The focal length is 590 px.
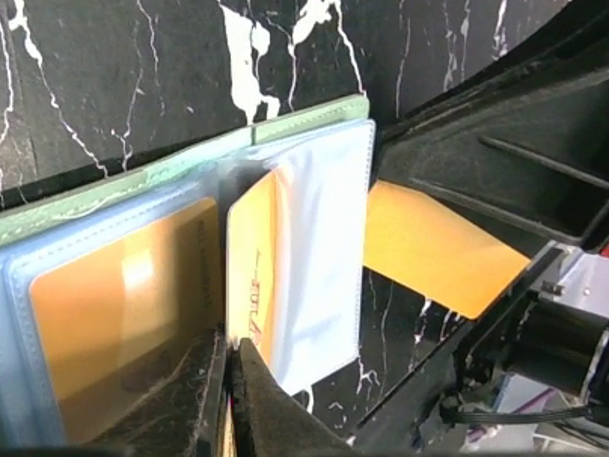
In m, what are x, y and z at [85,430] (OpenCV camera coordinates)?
(-0.051, 0.047, 0.130)

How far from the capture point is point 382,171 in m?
0.209

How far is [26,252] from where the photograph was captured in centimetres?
10.9

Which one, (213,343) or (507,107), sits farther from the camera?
(507,107)

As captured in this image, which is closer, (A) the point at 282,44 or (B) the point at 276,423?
(B) the point at 276,423

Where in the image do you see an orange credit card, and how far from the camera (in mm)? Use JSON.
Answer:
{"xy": [434, 251], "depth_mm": 240}

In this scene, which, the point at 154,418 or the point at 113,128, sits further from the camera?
the point at 113,128

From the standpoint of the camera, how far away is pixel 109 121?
0.130 metres

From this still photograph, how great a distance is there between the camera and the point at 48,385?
0.120 meters

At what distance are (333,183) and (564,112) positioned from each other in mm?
83

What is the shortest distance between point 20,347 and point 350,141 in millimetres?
117

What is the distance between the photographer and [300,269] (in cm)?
18.8

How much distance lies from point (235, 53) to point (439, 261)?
12.6 cm

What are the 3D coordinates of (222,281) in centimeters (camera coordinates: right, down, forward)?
(-2.3, 1.4, 16.0)

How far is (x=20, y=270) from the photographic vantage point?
10.9cm

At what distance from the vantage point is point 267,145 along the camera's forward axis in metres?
0.174

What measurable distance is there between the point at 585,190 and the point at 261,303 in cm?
12.9

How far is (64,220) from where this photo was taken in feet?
0.396
